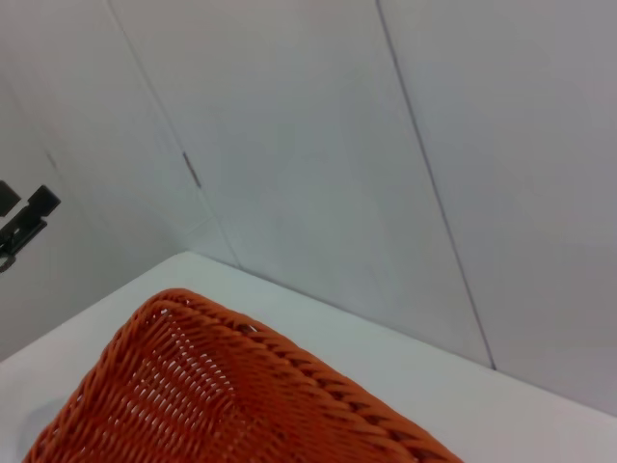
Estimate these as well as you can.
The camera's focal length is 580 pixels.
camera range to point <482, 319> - 392 millimeters
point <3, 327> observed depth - 1296 millimeters
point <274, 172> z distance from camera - 511 millimeters
